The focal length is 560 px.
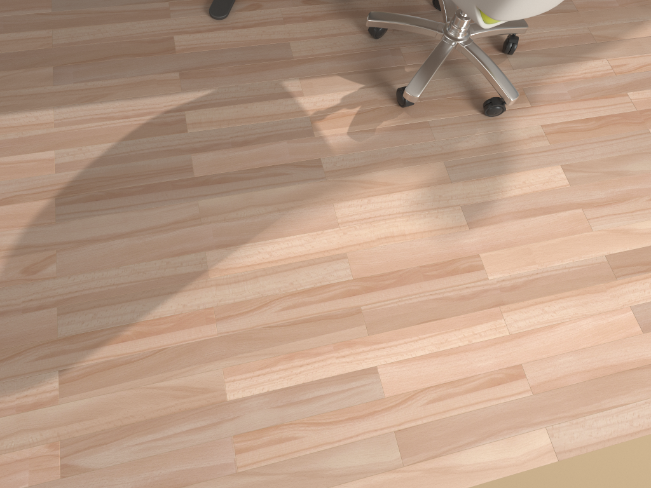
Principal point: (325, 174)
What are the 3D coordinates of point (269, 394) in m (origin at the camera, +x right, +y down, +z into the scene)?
(-0.15, 0.59, 1.49)

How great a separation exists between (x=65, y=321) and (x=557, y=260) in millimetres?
1476

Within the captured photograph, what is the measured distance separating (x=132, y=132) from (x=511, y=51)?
1424mm

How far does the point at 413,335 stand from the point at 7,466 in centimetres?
108

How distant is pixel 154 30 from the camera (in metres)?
2.05

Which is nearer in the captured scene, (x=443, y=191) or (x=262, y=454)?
(x=262, y=454)

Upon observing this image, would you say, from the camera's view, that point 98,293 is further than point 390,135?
No

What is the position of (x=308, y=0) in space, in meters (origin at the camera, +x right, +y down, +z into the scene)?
(-0.07, -0.69, 2.21)

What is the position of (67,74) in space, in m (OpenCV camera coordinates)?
(-0.89, -0.35, 1.92)

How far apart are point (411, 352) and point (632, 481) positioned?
66 cm

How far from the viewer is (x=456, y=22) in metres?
1.94

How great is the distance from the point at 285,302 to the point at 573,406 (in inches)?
33.9

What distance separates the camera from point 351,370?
5.08ft

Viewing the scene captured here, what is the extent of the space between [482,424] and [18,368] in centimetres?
124

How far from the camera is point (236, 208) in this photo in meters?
1.75

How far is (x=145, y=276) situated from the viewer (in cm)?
161

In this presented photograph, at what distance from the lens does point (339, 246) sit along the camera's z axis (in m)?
1.72

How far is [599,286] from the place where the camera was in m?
1.76

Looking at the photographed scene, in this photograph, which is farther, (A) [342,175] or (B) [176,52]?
(B) [176,52]

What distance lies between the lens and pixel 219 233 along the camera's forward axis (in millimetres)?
1698

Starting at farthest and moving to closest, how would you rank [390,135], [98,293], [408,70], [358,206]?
1. [408,70]
2. [390,135]
3. [358,206]
4. [98,293]

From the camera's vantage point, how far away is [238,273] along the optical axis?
164 cm

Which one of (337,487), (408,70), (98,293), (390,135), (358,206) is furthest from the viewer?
(408,70)
